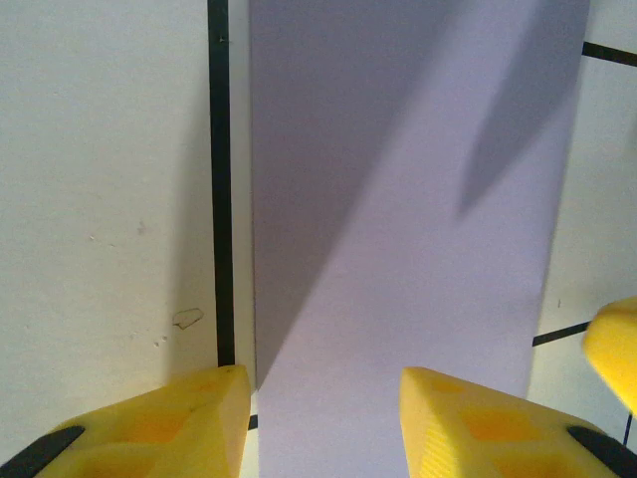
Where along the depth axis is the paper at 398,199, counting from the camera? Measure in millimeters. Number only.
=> 102
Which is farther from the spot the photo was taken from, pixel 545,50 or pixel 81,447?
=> pixel 545,50
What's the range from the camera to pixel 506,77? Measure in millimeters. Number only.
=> 110
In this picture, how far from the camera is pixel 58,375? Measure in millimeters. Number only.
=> 75
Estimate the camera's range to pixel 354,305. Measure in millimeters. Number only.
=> 103
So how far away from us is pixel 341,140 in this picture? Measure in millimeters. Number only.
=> 92
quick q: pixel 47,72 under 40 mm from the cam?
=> No.
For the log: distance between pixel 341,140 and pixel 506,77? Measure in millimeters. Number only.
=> 55
